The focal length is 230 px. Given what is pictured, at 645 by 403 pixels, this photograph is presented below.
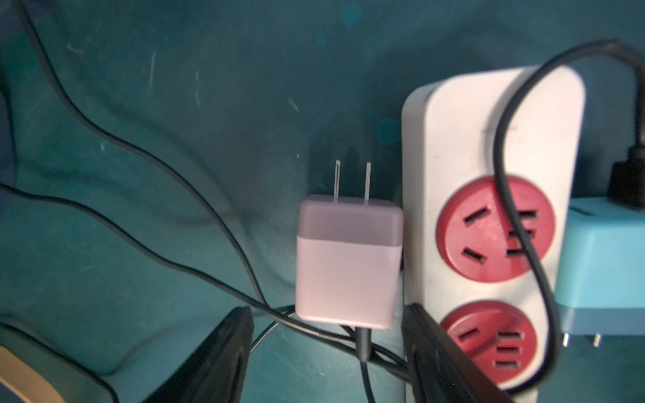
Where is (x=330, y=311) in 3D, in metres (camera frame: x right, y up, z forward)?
(0.003, -0.039, 0.089)

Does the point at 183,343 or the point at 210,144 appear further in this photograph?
the point at 183,343

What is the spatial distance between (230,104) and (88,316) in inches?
6.53

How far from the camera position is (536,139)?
7.3 centimetres

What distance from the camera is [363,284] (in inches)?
3.39

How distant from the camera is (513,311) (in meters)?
0.087

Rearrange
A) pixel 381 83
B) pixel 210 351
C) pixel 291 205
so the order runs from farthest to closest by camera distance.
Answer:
pixel 291 205, pixel 381 83, pixel 210 351

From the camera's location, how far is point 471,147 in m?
0.077

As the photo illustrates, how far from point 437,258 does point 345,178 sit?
50 millimetres

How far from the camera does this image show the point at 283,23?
0.308 feet

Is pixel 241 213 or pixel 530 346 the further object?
pixel 241 213

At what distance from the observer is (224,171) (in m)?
0.115

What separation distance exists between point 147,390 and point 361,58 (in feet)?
0.795

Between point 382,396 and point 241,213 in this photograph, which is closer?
point 241,213

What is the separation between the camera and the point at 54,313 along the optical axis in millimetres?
155

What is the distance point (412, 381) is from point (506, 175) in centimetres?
7.9

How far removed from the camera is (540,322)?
0.089m

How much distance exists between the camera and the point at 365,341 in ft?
0.324

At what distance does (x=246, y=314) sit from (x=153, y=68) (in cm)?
11.1

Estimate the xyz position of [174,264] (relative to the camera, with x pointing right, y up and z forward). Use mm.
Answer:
(-84, -33, 131)

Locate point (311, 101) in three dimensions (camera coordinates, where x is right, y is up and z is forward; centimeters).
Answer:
(-0.5, 4.2, 10.2)

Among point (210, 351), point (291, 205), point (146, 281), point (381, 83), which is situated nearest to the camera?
point (210, 351)

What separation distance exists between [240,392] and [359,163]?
9.8cm
